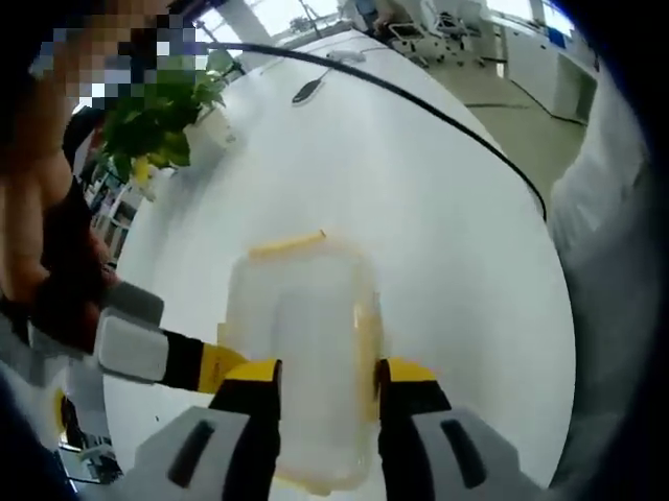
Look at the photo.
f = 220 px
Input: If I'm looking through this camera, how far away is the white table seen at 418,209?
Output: 207 millimeters.
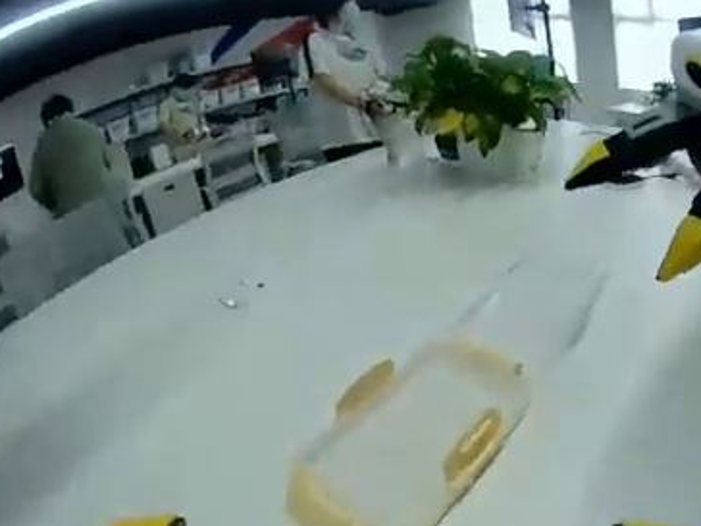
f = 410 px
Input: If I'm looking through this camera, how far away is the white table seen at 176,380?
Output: 397 millimeters.
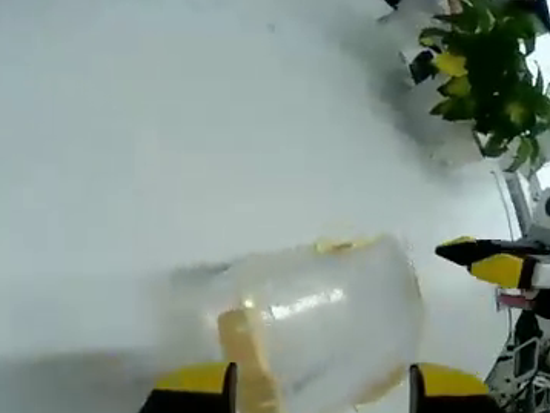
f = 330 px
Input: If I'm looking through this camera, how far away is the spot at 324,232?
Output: 317 millimeters.
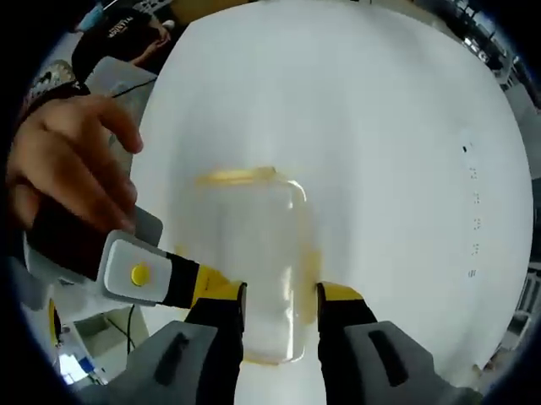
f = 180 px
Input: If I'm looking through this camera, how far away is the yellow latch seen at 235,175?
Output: 208 millimeters.
